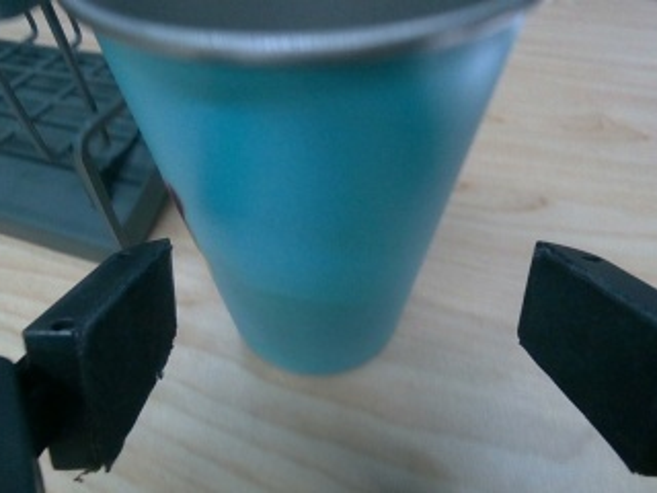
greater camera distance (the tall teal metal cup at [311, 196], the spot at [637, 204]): the spot at [637, 204]
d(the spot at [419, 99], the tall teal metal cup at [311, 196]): 0.022 m
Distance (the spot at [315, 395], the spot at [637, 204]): 0.159 m
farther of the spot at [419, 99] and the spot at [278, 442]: the spot at [278, 442]
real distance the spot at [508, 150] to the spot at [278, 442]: 0.171 m
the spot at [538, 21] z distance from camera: 0.317 m
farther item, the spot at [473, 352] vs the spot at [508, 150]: the spot at [508, 150]
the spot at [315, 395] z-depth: 0.139 m
